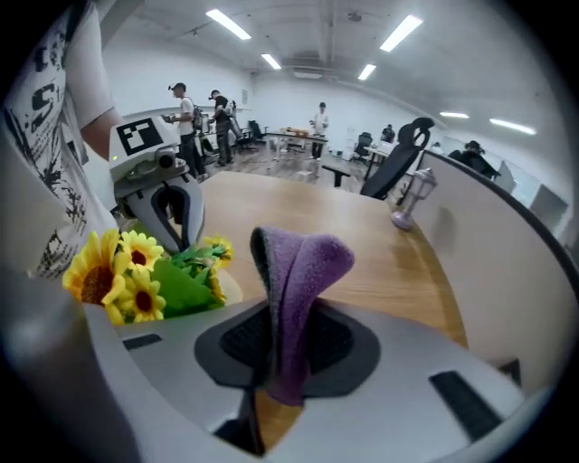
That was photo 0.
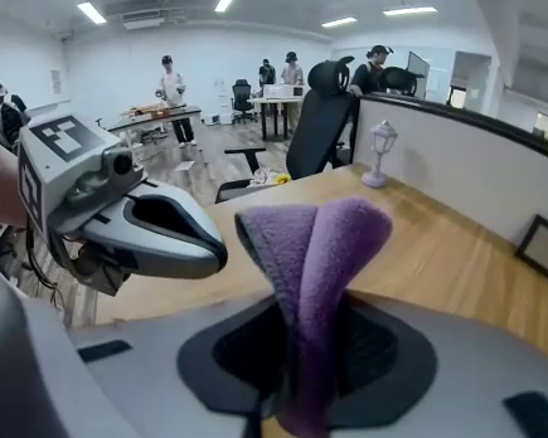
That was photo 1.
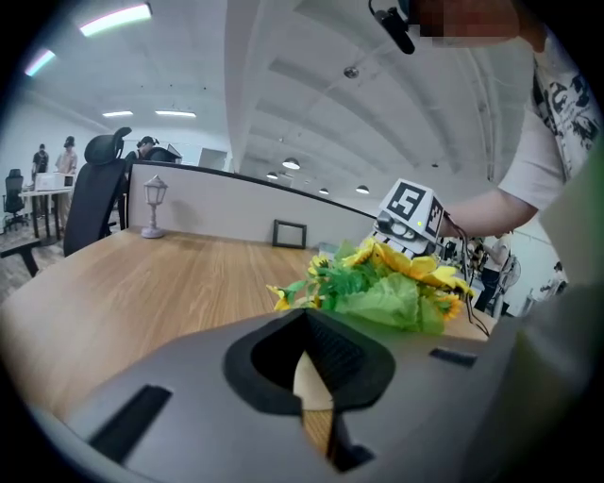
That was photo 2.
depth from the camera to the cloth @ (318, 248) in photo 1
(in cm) 8.6 cm.
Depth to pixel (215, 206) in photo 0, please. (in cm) 34.6 cm.
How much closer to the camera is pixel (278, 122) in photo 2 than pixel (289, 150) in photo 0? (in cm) 92.5 cm.
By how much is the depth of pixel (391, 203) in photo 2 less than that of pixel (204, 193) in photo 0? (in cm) 19.2 cm.
